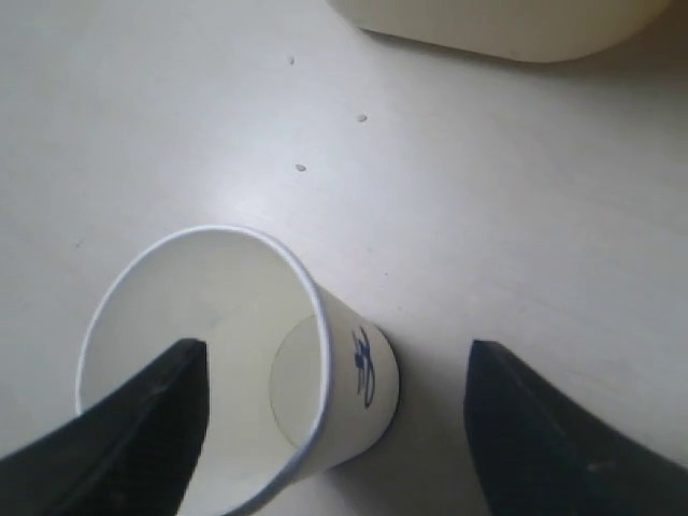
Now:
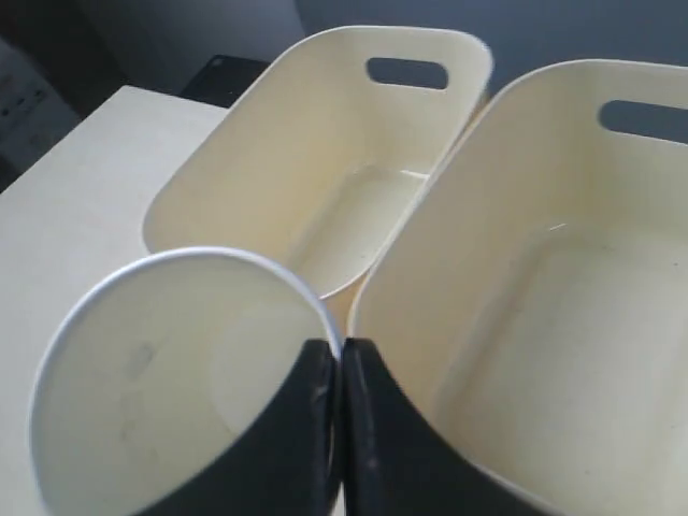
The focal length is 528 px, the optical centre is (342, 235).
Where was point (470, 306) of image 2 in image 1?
out of view
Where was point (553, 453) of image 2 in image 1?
out of view
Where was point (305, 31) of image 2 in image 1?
out of view
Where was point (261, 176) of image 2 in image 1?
out of view
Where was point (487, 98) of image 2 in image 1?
out of view
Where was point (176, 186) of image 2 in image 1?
out of view
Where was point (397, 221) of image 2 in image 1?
out of view
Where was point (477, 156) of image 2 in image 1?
out of view
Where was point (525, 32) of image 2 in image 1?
out of view
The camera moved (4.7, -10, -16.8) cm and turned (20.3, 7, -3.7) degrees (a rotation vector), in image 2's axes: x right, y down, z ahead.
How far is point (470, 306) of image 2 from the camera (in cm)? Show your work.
Same point in image 1: out of view, so can't triangulate
Depth ≈ 38.6 cm
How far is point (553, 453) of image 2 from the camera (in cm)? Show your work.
Same point in image 1: out of view, so can't triangulate
Depth ≈ 32.8 cm
